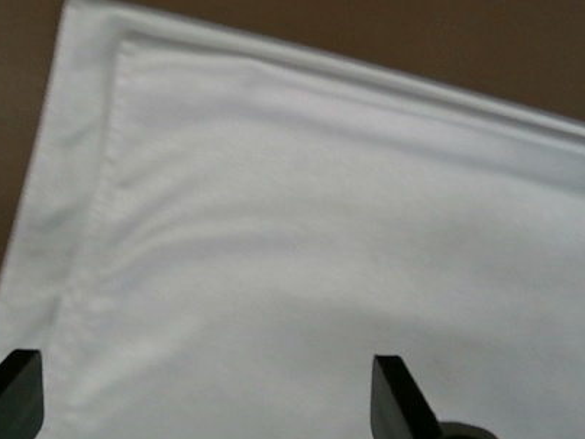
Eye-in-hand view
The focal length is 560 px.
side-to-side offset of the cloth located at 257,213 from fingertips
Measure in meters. 0.019 meters right
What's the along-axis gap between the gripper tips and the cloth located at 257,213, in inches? 7.7 inches
